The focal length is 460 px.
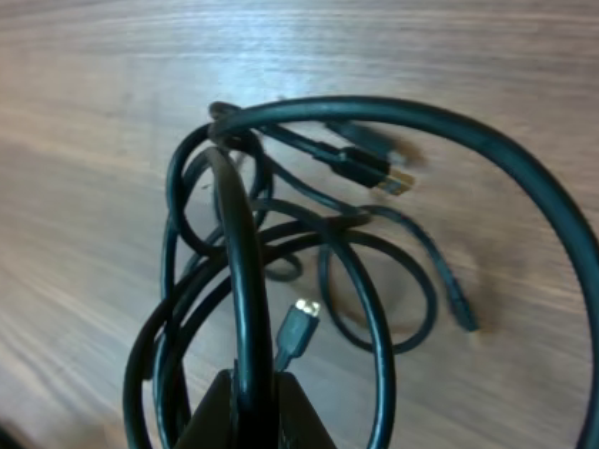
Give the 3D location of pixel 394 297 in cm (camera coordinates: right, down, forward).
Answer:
(5.6, 4.4, 28.4)

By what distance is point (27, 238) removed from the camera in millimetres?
473

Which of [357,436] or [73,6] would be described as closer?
[357,436]

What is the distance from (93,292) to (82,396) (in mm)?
114

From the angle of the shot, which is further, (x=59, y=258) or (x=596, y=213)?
(x=59, y=258)

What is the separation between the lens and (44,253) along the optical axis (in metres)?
0.458

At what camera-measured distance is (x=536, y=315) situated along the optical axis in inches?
9.75

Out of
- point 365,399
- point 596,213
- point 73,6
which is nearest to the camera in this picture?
point 596,213

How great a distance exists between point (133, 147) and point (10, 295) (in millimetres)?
268

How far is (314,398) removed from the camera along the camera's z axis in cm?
31.6

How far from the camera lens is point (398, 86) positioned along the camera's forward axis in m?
0.272

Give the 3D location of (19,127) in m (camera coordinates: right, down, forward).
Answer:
(-0.297, -0.103, 0.464)

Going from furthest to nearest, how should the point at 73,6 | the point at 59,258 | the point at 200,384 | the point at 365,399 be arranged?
the point at 59,258 > the point at 73,6 > the point at 200,384 > the point at 365,399

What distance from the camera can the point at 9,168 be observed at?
1.574 feet

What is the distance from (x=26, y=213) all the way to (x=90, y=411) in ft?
0.715

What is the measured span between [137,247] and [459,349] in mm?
265

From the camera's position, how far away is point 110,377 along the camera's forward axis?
42.3 cm

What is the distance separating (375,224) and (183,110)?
17.5 centimetres

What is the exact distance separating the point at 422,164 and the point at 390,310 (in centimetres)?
8.8

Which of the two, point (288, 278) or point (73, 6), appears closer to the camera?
point (288, 278)

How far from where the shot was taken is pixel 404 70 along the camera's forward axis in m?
0.270

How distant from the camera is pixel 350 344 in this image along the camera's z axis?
0.985 feet

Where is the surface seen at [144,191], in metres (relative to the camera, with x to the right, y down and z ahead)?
(-0.131, -0.028, 0.380)
